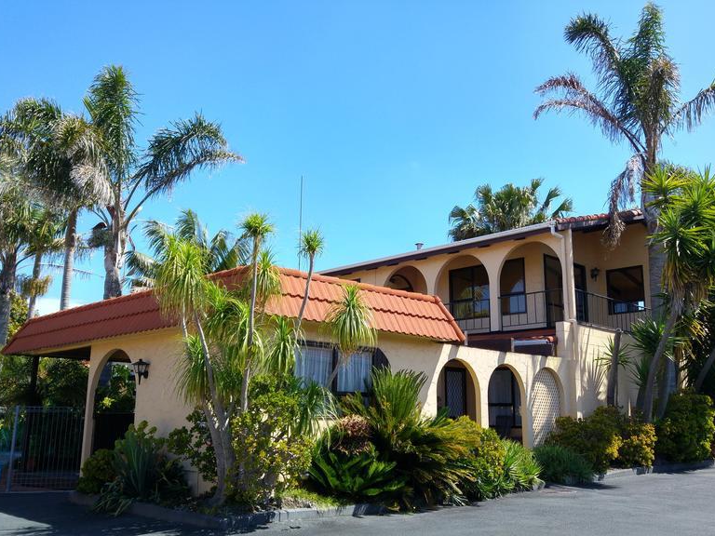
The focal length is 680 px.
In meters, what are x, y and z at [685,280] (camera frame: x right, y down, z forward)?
(7.37, 0.28, 15.12)

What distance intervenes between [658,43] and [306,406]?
53.7ft

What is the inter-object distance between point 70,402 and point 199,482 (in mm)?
8153

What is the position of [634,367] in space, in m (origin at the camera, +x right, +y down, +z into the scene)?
(7.77, 2.78, 18.92)

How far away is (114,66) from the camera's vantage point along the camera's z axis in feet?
61.3

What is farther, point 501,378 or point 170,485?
point 501,378

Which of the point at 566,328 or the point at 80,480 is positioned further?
the point at 566,328

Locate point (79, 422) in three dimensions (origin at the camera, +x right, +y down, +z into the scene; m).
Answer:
(-6.77, 3.78, 16.82)

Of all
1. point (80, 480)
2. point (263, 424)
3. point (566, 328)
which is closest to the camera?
point (263, 424)

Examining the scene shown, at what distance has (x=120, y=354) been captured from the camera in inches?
691

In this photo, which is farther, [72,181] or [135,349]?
[72,181]

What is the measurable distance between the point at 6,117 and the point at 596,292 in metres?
19.0

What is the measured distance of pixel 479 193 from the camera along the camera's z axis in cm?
3067

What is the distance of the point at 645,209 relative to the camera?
19.0 metres

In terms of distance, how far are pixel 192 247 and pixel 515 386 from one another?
11.9 meters

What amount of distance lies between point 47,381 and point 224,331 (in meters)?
10.2

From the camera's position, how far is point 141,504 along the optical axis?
10177 millimetres

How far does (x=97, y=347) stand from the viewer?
1418 centimetres

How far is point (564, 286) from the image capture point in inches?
681

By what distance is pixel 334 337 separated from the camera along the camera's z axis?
10216 millimetres

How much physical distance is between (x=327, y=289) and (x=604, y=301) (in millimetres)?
13008

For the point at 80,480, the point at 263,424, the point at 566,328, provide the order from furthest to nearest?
the point at 566,328, the point at 80,480, the point at 263,424

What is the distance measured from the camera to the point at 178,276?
8.91 meters
